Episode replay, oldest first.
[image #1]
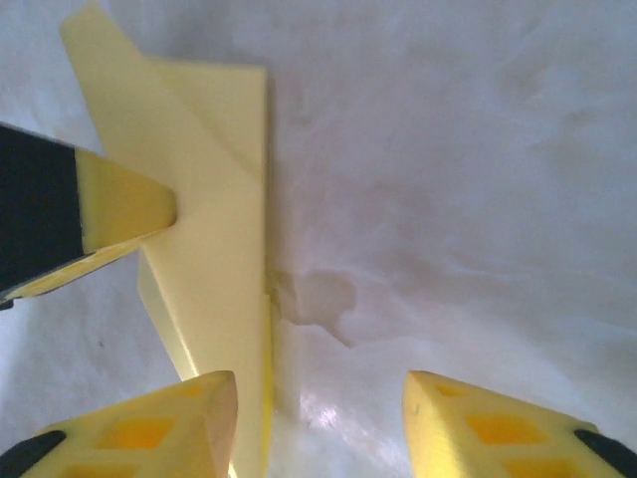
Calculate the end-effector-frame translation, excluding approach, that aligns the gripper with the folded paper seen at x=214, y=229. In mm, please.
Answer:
left 44 mm, up 6 mm
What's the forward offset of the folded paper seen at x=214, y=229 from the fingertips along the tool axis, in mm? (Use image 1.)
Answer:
approx. 82 mm
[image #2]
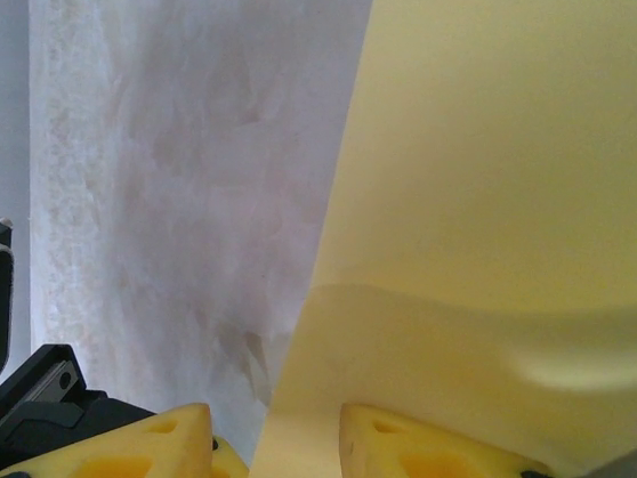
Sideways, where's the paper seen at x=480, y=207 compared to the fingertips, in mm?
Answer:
right 34 mm
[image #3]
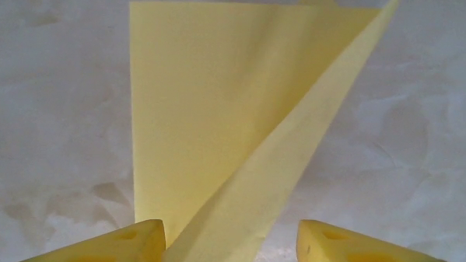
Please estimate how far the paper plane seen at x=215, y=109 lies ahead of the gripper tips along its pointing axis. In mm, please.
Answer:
approx. 41 mm
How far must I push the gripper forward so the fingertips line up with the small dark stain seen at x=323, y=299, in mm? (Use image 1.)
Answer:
approx. 68 mm
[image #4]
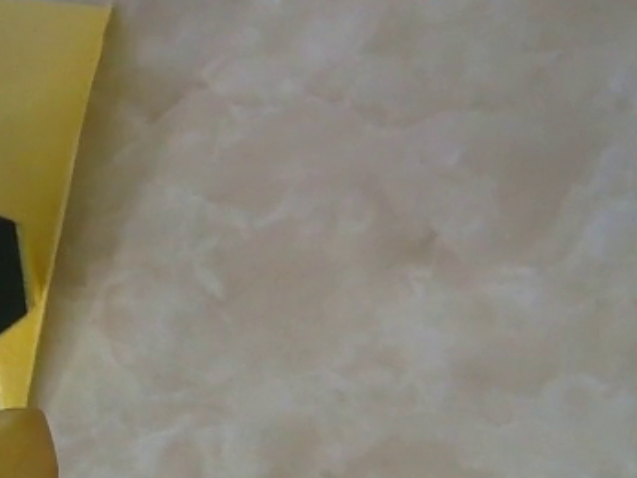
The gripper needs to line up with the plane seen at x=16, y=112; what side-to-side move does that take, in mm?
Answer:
left 156 mm
